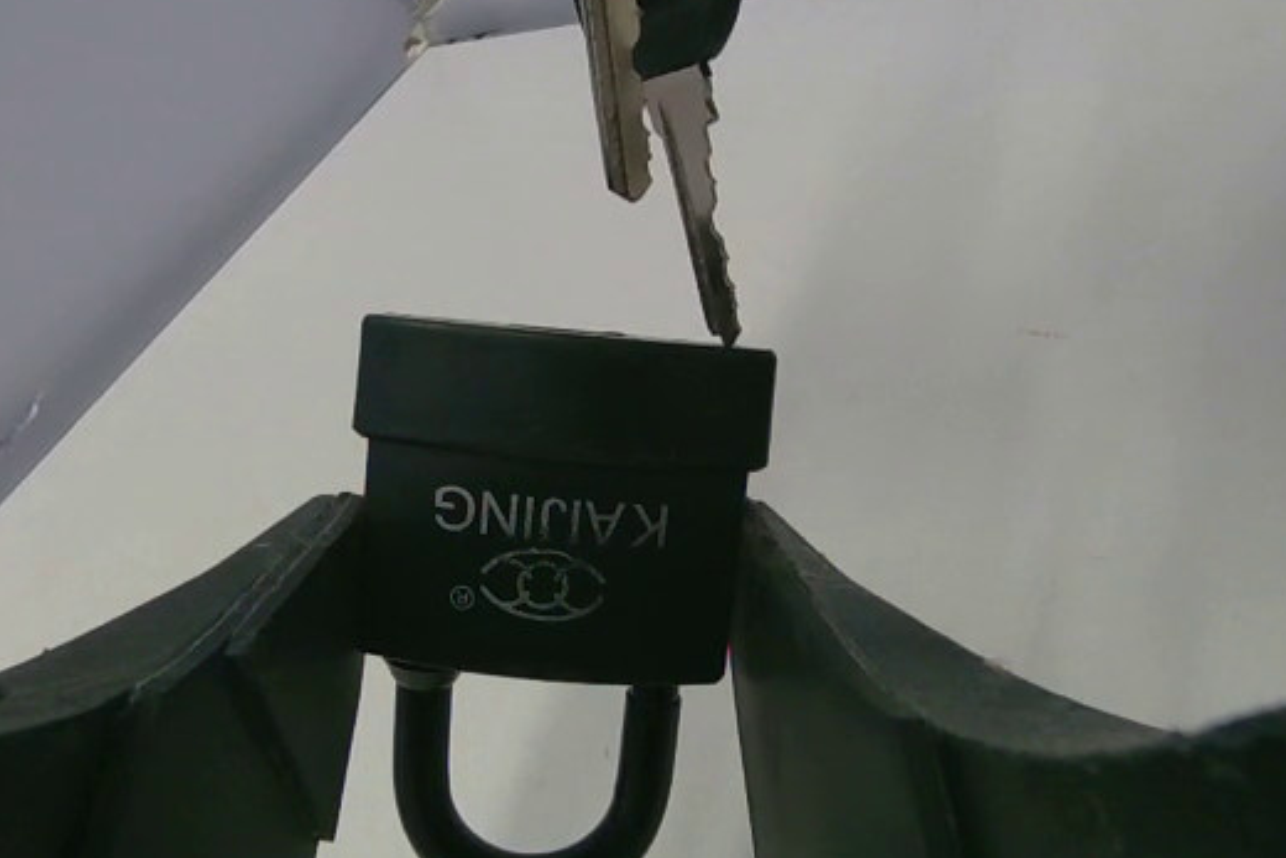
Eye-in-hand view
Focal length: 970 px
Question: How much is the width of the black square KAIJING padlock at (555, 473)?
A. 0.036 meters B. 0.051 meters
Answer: B

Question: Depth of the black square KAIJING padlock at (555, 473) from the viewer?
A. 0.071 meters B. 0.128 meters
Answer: B

